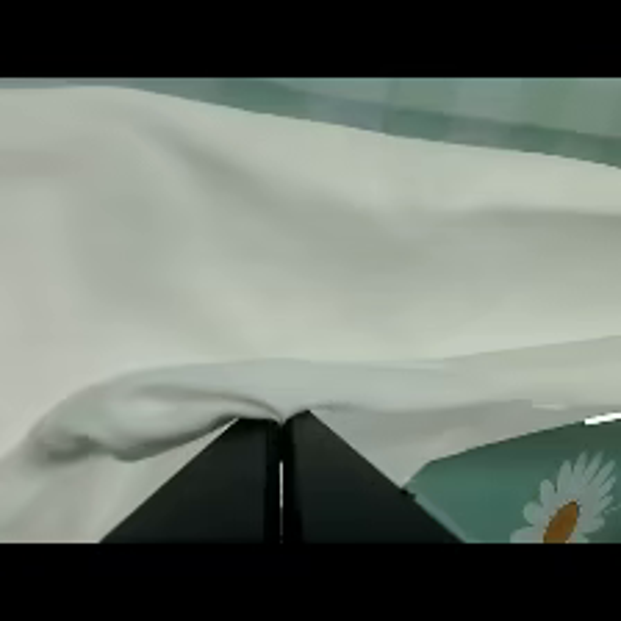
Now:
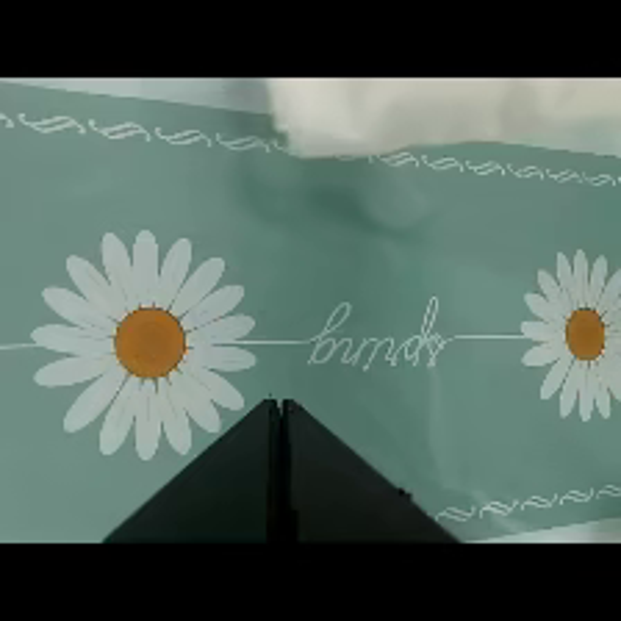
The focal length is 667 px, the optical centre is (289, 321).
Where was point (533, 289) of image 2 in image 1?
[531, 500]
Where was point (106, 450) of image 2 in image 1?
out of view
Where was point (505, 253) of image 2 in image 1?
[519, 475]
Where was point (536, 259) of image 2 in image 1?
[543, 473]
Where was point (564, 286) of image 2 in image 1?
[557, 490]
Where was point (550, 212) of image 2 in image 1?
[571, 426]
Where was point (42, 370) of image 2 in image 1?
out of view
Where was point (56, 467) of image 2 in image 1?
out of view
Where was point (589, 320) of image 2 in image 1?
[567, 513]
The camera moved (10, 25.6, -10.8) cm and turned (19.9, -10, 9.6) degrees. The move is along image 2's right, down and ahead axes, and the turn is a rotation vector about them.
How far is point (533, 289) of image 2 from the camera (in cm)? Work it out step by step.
Same point in image 1: (531, 500)
Lens distortion: small
Without the rotation = (531, 500) rotated by (-19.9, 10, -9.6) degrees = (790, 750)
Shift in y = 750 − 289 = 461 px
Pixels from centre = 750 − 321 = 429 px
Depth = (focal length × move down − pixels from centre × move ahead) / shift = (667 × 25.6 − 429 × (-10.8)) / 461 = (17075.2 − (-4633.2)) / 461 = 21708.4 / 461 = 47.1 cm
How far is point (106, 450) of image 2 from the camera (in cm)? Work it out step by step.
Same point in image 1: out of view, so can't triangulate
Depth ≈ 34.7 cm
